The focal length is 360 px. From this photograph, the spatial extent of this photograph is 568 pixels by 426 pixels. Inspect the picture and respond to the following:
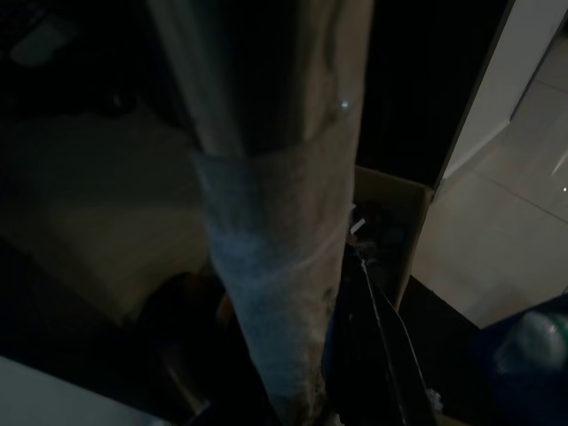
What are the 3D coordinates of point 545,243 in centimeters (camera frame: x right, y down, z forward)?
(60.3, 6.3, 81.8)

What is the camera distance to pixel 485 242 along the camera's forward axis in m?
0.83

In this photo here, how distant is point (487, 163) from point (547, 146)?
178 mm

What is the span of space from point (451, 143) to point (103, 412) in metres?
0.77

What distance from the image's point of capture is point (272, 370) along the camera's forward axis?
0.07 meters

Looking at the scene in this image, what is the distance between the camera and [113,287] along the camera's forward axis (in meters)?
0.79

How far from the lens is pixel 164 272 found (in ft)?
2.64

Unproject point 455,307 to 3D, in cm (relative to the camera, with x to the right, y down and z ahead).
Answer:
(35.7, 19.0, 74.2)

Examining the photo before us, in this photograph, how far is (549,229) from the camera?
835mm

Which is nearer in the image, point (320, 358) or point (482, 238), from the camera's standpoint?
point (320, 358)

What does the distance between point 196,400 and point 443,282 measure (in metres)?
0.56

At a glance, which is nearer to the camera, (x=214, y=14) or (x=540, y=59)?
(x=214, y=14)

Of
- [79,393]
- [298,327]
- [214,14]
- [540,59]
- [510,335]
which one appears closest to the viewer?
[214,14]

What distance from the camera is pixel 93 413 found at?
471 millimetres

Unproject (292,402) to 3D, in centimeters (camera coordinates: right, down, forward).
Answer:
(0.1, 3.6, 6.9)

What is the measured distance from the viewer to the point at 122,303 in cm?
77.0

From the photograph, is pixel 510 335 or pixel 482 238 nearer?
pixel 510 335

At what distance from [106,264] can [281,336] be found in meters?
0.86

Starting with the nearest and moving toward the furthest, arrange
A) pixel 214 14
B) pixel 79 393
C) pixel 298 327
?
pixel 214 14
pixel 298 327
pixel 79 393

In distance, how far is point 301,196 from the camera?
0.169ft

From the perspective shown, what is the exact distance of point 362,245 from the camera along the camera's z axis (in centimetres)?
76.5

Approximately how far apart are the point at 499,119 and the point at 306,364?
0.99m

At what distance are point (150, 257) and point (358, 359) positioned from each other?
0.83 meters
